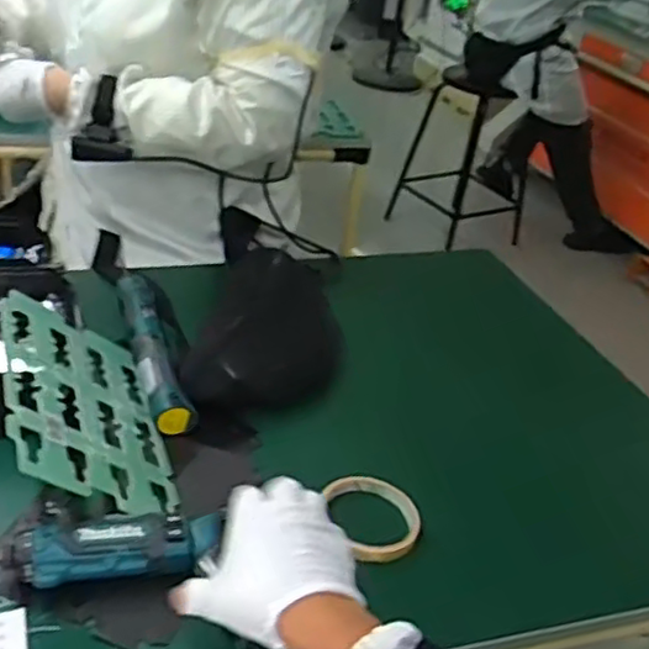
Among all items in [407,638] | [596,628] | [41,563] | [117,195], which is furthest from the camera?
[117,195]

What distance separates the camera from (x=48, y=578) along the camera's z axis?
552 millimetres

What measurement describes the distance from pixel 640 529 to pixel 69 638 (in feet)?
2.40

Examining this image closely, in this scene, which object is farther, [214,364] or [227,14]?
[227,14]

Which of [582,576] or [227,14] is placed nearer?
[227,14]

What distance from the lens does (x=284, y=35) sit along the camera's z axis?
2.939 feet

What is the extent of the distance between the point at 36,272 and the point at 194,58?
12.47 inches

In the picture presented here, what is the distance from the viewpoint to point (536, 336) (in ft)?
3.49

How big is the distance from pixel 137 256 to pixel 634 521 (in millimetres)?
723

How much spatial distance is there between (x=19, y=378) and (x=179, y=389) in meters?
0.17

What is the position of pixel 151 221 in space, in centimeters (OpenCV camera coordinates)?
(-23.9, -13.9, 104.9)

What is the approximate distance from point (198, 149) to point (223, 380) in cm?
30.6

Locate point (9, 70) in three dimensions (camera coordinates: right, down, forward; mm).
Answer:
(-371, -297, 890)

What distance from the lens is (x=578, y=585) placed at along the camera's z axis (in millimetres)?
1119

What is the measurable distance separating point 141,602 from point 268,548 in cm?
13.3

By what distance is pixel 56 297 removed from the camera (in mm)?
862

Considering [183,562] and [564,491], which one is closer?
[183,562]

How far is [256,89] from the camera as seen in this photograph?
892mm

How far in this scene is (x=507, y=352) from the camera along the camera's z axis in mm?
1099

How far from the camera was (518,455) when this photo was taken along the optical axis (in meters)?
1.14

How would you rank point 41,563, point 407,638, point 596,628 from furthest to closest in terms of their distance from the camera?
point 596,628 > point 41,563 > point 407,638

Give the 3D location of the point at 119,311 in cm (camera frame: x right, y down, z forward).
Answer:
(-24.0, -1.4, 88.7)

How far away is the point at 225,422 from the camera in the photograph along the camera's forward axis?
778 millimetres
